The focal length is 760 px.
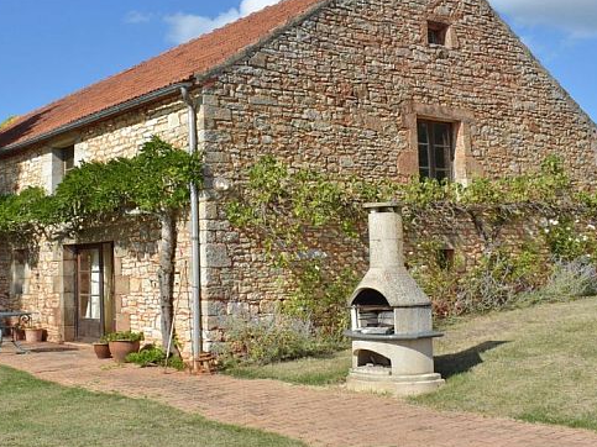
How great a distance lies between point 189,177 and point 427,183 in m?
4.58

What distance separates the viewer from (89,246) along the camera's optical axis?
528 inches

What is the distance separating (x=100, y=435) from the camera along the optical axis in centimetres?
652

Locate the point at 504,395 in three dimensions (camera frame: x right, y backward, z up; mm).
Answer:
(2031, -7731, -1699)

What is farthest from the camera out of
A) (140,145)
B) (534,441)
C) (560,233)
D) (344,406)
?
(560,233)

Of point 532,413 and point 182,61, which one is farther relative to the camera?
point 182,61

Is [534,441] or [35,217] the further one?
[35,217]

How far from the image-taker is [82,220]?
42.5 ft

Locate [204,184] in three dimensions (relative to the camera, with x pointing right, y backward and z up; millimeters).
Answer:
(-1295, -10402, 537)

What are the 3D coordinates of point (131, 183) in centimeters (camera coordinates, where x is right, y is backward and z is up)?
(-241, -1084, 58)

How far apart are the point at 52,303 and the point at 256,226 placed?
5179mm

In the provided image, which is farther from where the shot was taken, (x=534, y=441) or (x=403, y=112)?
(x=403, y=112)

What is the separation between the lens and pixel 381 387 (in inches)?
333

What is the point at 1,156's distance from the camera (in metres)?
15.8

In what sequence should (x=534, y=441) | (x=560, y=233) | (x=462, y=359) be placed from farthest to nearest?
(x=560, y=233), (x=462, y=359), (x=534, y=441)

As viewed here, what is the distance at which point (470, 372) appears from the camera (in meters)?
8.80

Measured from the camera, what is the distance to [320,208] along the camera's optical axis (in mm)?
11521

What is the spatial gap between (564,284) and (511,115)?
3429 millimetres

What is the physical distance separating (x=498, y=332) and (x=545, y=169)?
580 centimetres

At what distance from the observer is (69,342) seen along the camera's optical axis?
45.2 ft

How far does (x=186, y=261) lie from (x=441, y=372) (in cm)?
384

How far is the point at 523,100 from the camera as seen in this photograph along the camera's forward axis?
15.4m

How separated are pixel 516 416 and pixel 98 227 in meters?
7.91
